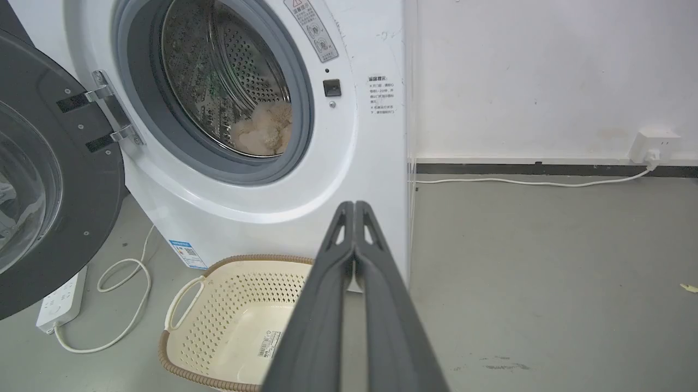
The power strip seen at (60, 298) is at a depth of 28.0 inches.
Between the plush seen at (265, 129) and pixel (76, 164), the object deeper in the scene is the plush seen at (265, 129).
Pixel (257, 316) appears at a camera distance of 24.6 inches.
